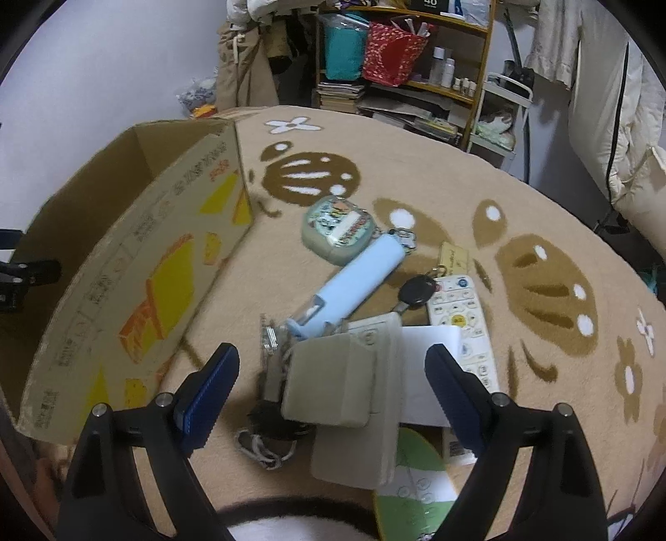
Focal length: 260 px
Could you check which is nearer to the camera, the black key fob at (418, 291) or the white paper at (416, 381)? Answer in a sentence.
Measured from the camera, the closer of the black key fob at (418, 291) and the white paper at (416, 381) is the white paper.
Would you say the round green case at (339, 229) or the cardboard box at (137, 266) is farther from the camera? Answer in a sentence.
Between the round green case at (339, 229) and the cardboard box at (137, 266), the one lying at greater depth is the round green case.
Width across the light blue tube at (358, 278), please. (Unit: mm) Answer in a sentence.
The estimated width of the light blue tube at (358, 278) is 27 mm.
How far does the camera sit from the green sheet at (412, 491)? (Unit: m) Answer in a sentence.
Relative to the camera, the green sheet at (412, 491) sits at a depth of 0.110 m.
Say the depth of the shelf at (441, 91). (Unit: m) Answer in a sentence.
The shelf at (441, 91) lies at roughly 0.727 m from the camera.
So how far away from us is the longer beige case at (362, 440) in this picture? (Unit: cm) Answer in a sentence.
The camera is separated from the longer beige case at (362, 440) by 11.8 cm.
